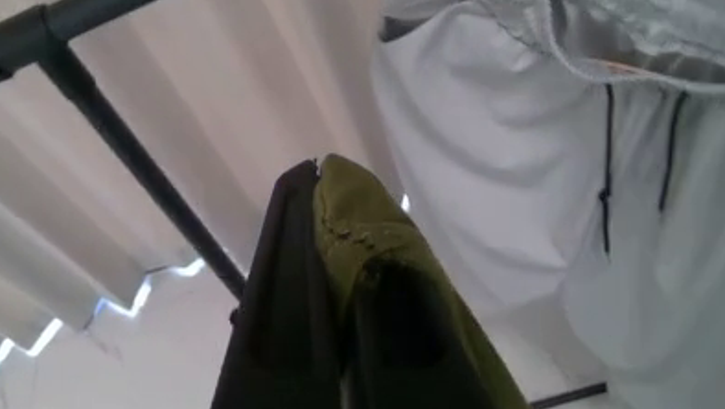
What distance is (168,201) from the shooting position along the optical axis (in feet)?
1.592

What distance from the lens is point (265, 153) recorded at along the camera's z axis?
141.4cm

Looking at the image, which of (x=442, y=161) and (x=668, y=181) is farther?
(x=442, y=161)

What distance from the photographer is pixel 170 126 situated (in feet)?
4.178

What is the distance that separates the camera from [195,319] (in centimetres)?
159.5

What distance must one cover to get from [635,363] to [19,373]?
5.222 feet

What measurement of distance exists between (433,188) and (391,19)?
0.718 feet

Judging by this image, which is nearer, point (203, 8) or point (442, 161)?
point (442, 161)

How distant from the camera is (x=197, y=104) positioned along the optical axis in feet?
4.107

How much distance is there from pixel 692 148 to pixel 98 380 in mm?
1521

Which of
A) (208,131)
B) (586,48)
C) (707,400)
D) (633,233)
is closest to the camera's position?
(586,48)

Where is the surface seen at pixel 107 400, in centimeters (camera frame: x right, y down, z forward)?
(-67.0, 51.9, 149.4)

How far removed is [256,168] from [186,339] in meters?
0.513

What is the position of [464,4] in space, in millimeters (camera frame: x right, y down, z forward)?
(79, -160, 493)

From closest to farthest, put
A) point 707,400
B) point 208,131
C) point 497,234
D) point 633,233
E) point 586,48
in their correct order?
1. point 586,48
2. point 633,233
3. point 497,234
4. point 707,400
5. point 208,131

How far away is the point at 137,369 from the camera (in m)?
1.536

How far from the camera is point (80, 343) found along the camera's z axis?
5.361 ft

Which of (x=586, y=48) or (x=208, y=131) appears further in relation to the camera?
(x=208, y=131)

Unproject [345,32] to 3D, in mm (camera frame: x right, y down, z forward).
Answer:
(-39, -349, 1216)

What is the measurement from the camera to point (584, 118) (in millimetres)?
532

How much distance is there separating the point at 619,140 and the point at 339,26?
801mm

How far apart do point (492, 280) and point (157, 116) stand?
0.814 meters

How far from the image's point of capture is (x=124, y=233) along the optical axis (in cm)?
148.9
